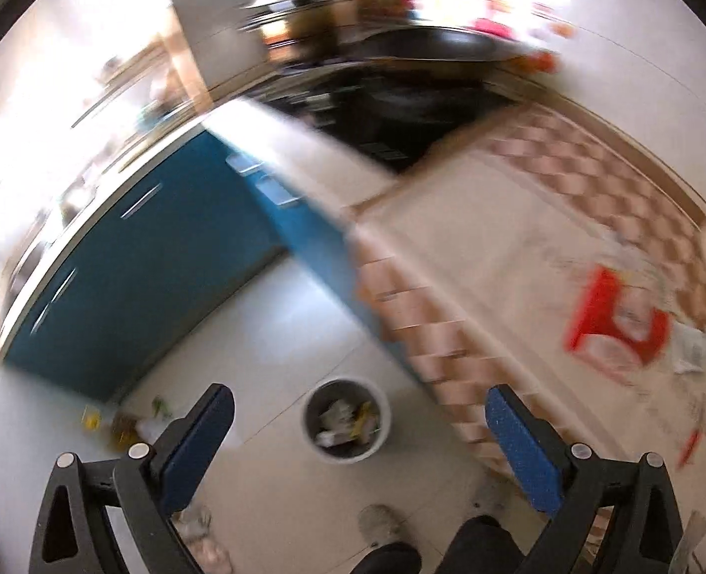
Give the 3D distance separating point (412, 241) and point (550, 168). 29.8 cm
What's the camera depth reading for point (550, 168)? 39.9 cm
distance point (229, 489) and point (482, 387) 106.8 cm
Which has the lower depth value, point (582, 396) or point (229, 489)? point (582, 396)
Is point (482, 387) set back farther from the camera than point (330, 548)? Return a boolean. false
